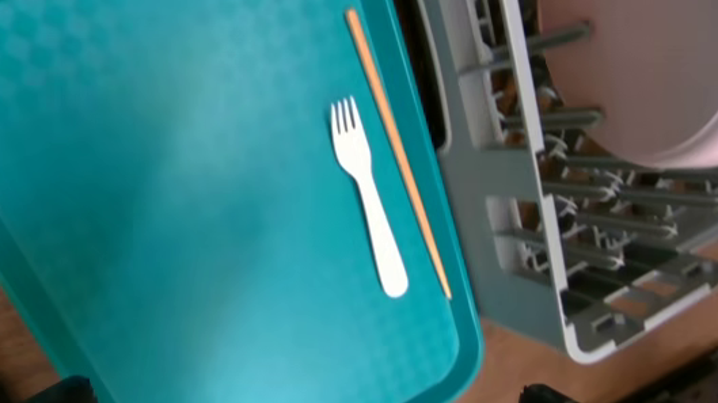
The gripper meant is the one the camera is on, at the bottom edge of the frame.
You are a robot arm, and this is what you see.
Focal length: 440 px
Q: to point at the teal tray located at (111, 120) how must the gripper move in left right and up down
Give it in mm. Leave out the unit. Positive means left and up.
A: [123, 21]
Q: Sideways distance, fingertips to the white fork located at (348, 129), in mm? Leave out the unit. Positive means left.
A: -29
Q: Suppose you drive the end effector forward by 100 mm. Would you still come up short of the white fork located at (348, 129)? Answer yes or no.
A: yes
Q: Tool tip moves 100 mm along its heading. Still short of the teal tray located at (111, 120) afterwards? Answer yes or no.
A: yes
